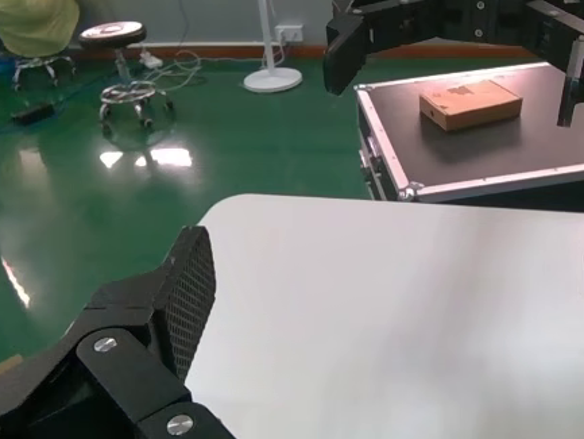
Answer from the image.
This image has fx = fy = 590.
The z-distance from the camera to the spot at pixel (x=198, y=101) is 3.29 m.
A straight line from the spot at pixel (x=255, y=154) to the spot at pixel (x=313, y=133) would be 0.34 m long.
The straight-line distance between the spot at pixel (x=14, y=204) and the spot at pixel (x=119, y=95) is 0.95 m.
